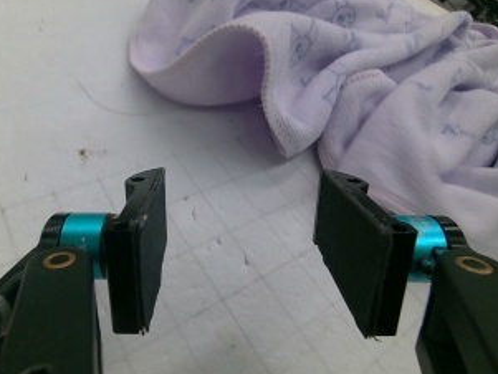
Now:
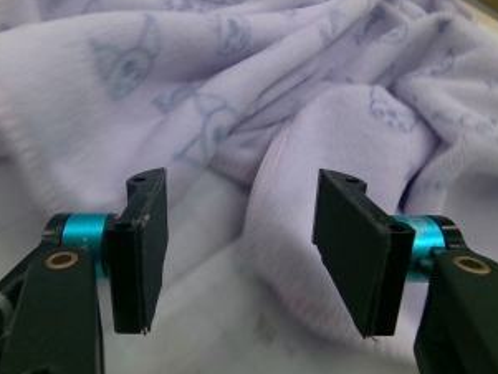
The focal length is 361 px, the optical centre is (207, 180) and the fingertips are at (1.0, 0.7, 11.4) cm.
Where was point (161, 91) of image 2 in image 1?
[304, 74]
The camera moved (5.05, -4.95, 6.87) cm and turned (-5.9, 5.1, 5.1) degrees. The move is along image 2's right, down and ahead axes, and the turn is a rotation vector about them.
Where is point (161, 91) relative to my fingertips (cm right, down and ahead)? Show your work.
In image 1: (304, 74)
Lens distortion: small
With the camera's turn undone = (304, 74) rotated by (5.9, -5.1, -5.1) degrees = (262, 28)
Parallax in x = 262 - 161 = 101 px
Pixels from centre = 262 - 207 = 55 px
Depth = (focal length · move right - pixels from centre · move ahead) / parallax = (361 · 5.05 - 55 · 6.87) / 101 = (1823.05 - 377.85) / 101 = 1445.2 / 101 = 14.3 cm
Right of the camera = (x - centre x) · depth / focal length = (161 - 207) · 14.3 / 361 = -1.8 cm
Down from the camera = (y - centre y) · depth / focal length = (91 - 180) · 14.3 / 361 = -3.5 cm
Offset = (right, down, depth) - fingertips = (-1.8, -3.5, 14.3) - (1.0, 0.7, 11.4) = (-2.8, -4.2, 2.9) cm
Between the fingers? no
